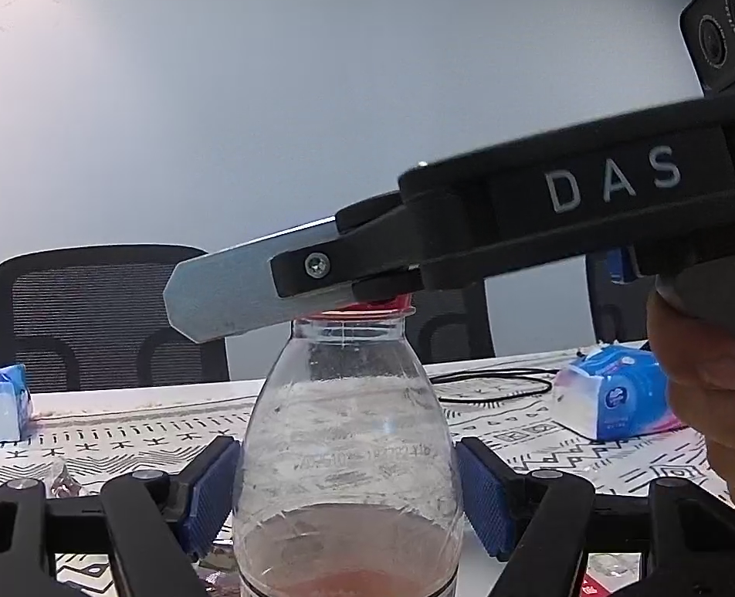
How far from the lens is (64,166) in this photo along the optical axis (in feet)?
5.239

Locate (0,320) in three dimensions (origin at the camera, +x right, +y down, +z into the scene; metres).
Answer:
(-0.680, 0.038, 0.909)

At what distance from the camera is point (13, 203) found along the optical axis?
5.012 feet

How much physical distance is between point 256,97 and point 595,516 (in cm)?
193.4

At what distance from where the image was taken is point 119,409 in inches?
29.08

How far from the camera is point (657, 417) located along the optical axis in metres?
0.544

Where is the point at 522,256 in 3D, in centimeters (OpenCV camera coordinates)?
(2.3, -0.6, 8.2)

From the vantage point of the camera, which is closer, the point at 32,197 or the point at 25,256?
the point at 25,256

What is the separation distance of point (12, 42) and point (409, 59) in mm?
1446

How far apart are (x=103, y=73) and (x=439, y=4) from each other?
4.382ft

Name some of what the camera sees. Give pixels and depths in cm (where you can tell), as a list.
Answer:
- black cable (495, 386)
- red cap (376, 309)
- blue tissue pack (618, 401): 53.8 cm
- clear bottle (348, 425)

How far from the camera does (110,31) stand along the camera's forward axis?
5.396 ft

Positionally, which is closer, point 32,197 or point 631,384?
point 631,384

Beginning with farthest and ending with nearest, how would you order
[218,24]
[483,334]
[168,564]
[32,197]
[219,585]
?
[218,24] → [32,197] → [483,334] → [219,585] → [168,564]

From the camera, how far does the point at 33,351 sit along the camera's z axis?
3.081 ft

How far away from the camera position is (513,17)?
2259mm

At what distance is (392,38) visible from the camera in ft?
6.680

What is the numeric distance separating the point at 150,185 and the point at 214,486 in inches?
69.79
